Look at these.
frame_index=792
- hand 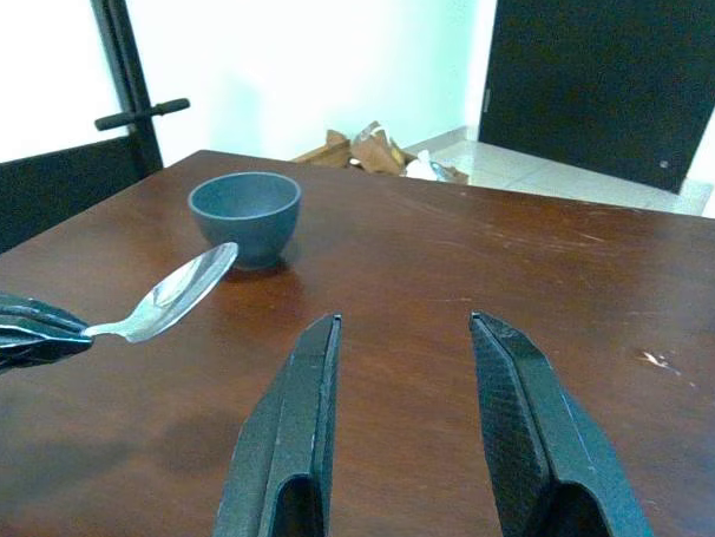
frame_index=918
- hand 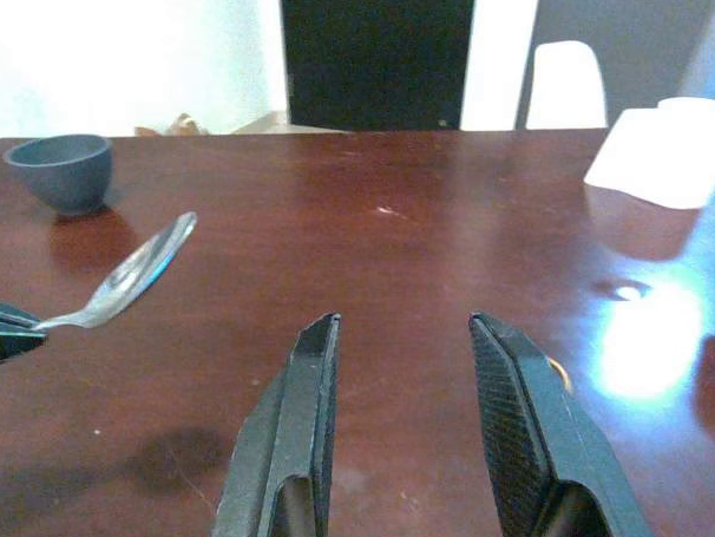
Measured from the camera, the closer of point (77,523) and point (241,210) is point (77,523).
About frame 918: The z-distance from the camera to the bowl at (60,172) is 43.8 centimeters.
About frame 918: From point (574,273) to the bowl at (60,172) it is 46.4 centimeters.
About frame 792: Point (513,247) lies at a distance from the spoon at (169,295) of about 33.1 centimeters.
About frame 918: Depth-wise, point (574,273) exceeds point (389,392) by 11.2 centimeters.
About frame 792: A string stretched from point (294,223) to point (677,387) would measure 29.1 centimeters.
